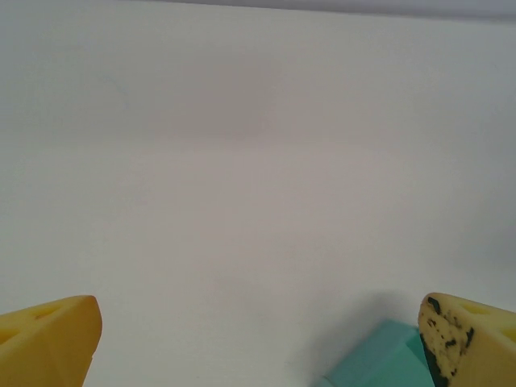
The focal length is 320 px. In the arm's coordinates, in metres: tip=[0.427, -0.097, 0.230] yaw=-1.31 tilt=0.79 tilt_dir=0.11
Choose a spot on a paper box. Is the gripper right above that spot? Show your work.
Paper box: at (375, 363)
Where the gripper would land: (228, 301)
Offset right in the picture ≈ 0.138 m
Offset up in the picture ≈ -0.056 m
Picture right, in the arm's axes = (cos(yaw), sin(yaw)) = (cos(-1.31), sin(-1.31)) = (0.258, -0.966)
Picture up, in the arm's axes = (-sin(yaw), cos(yaw)) = (0.966, 0.258)
Move = offset right × picture right + offset up × picture up = 0.138 × (0.258, -0.966) + (-0.056) × (0.966, 0.258) = (-0.018, -0.148) m
Goal = tip + move = (0.427, -0.097) + (-0.018, -0.148) = (0.409, -0.245) m
Distance to move = √((-0.018)² + (-0.148)²) = 0.149 m
Lined up (within 0.02 m)? 0.149 ≥ 0.02, so no
